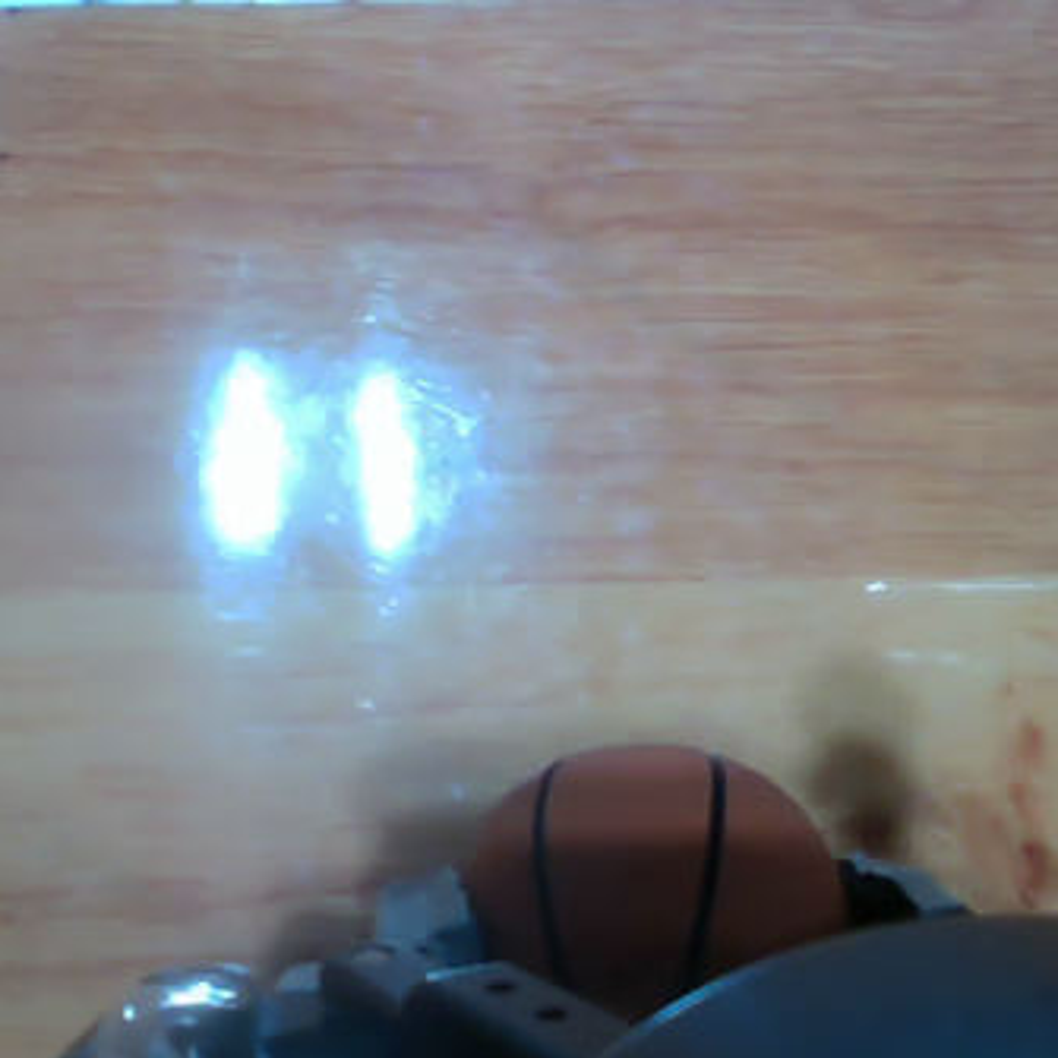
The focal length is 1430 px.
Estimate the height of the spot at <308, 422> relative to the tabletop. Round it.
0 centimetres
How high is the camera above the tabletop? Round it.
39 centimetres
